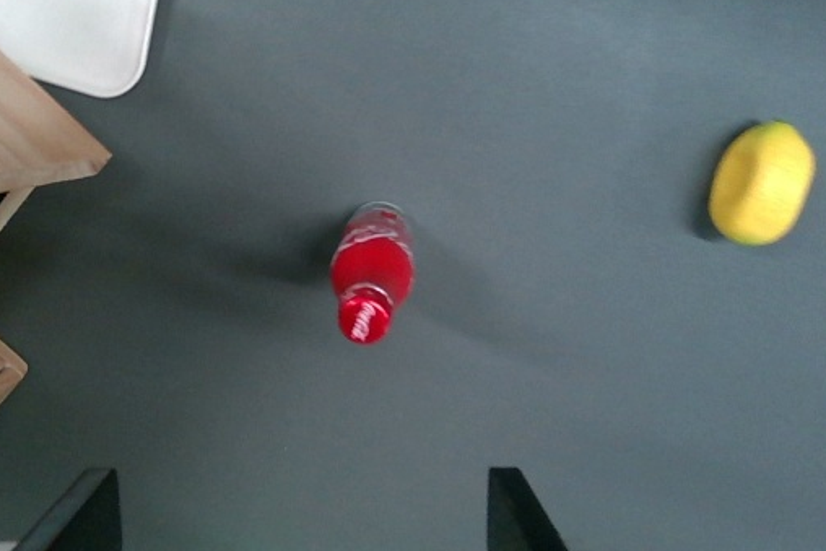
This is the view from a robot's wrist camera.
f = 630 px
[request] If air were blown at the yellow lemon from the photo's middle outward, which way would the yellow lemon be pushed, right or left?
[reply] right
[request] Sweeping your eyes across this photo in one direction, from which side, right or left, should you start so that the red bottle seen at (373, 264) is seen before the yellow lemon?
[reply] left
